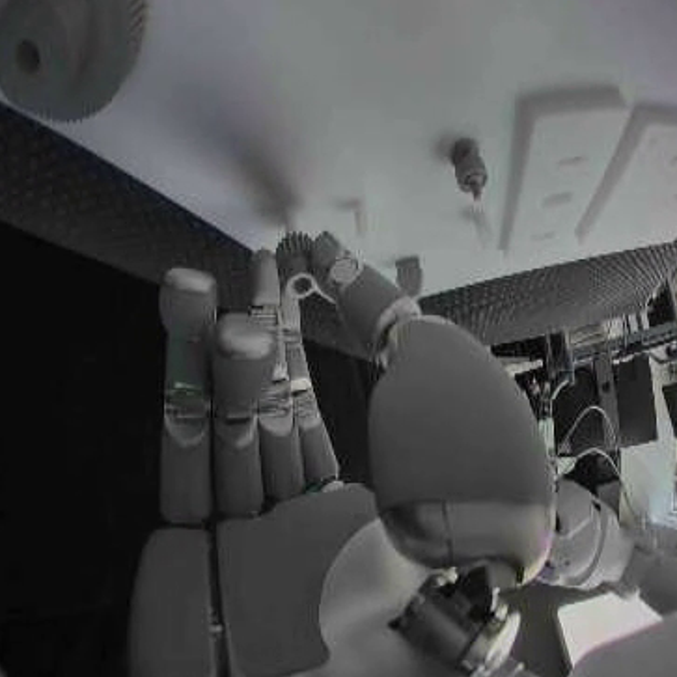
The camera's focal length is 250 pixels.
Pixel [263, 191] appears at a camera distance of 113 mm.
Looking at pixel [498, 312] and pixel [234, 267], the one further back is pixel [498, 312].
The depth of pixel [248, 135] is 84 mm.
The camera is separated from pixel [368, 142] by 93 mm.
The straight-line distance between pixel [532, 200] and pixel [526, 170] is 26 mm.
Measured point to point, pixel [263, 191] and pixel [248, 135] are 30 mm apart.
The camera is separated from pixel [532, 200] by 108 mm.
